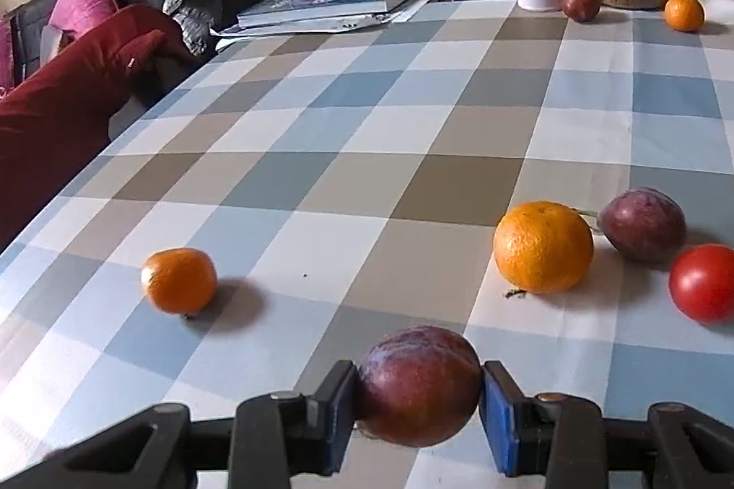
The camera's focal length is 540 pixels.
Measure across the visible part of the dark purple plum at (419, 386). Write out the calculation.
Actual span ~ 3.1 cm
Opposite edges: (418, 448), (421, 327)
Span in pixels = sqrt((421 - 418)**2 + (448 - 327)**2) = 121 px
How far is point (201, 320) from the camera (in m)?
0.269
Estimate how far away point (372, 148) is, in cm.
36.4
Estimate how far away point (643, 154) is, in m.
0.305
